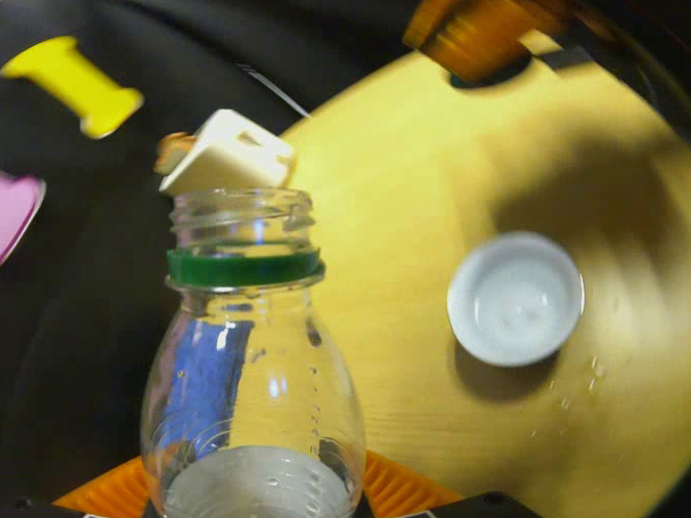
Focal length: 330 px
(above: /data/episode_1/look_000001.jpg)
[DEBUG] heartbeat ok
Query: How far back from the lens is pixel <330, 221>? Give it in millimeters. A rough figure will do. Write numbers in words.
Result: three hundred eighty-five millimetres
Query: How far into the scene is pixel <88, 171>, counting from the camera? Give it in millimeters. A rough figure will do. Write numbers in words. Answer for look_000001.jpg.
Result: three hundred seventy-four millimetres
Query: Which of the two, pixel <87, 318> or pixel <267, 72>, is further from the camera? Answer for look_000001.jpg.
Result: pixel <267, 72>
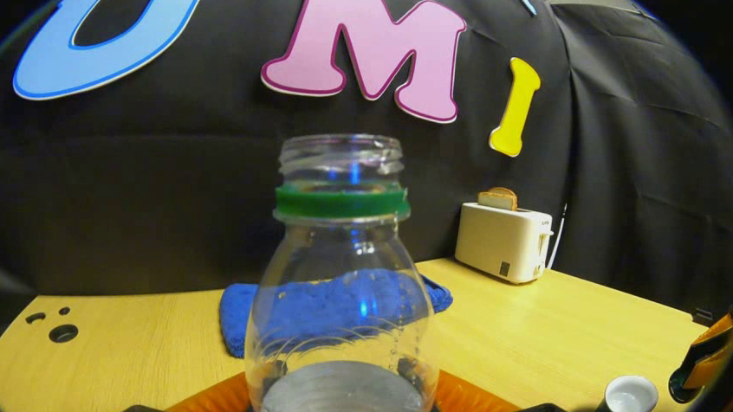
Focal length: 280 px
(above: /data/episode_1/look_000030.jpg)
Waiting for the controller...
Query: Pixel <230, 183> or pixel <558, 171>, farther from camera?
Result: pixel <558, 171>
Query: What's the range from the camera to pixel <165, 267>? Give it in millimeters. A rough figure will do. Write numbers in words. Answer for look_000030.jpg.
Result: three hundred seven millimetres
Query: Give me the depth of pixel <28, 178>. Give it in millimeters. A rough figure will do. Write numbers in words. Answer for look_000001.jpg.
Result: two hundred eighty-two millimetres
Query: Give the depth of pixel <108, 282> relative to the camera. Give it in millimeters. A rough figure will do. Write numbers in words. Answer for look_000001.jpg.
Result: three hundred sixty-four millimetres
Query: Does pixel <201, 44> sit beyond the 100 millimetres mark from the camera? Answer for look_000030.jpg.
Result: yes
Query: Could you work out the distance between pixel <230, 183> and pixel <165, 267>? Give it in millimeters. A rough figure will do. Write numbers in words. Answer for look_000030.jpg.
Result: one hundred seventy millimetres
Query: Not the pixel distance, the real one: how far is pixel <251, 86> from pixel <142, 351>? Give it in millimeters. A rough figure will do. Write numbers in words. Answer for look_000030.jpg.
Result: three hundred eighty-six millimetres
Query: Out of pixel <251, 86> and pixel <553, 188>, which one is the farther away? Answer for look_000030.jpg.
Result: pixel <553, 188>
